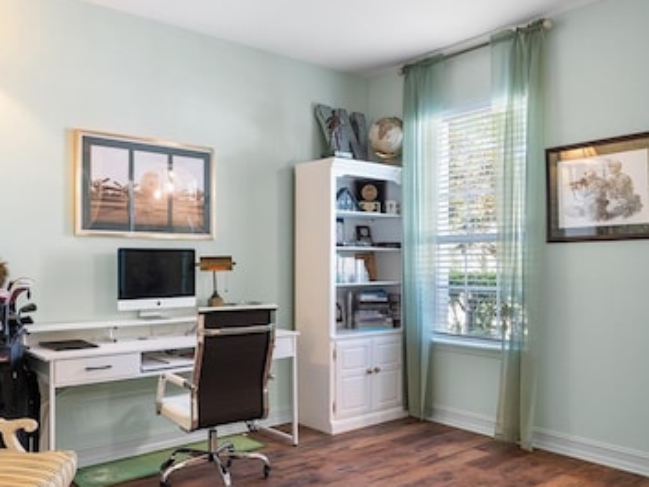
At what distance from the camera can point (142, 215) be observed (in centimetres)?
396

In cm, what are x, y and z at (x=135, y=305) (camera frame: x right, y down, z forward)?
(-118, 39, 377)

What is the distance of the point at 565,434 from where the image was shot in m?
3.88

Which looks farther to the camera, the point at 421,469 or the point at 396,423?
the point at 396,423

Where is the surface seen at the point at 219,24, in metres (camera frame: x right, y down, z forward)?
(-0.71, -1.47, 4.13)

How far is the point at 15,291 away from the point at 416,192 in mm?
2870

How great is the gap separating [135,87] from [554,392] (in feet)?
11.1

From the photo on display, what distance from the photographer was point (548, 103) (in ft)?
13.2

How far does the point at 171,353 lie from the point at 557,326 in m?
2.52

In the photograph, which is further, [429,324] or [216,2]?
[429,324]

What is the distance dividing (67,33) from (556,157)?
316 centimetres

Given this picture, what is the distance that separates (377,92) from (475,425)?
285 centimetres

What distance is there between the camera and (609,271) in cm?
370

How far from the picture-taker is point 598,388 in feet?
12.2

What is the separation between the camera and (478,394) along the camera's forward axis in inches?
173

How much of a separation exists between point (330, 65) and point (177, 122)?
1.48 meters

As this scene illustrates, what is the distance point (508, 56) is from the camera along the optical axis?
4160 mm

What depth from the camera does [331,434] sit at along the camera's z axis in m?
4.30

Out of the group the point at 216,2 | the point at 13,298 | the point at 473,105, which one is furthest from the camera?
the point at 473,105

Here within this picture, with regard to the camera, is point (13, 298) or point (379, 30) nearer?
point (13, 298)

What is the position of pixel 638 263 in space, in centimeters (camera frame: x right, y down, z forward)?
(185, 12, 357)

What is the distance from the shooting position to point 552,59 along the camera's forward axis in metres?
4.03

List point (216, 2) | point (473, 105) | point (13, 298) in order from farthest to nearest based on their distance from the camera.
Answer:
point (473, 105)
point (216, 2)
point (13, 298)
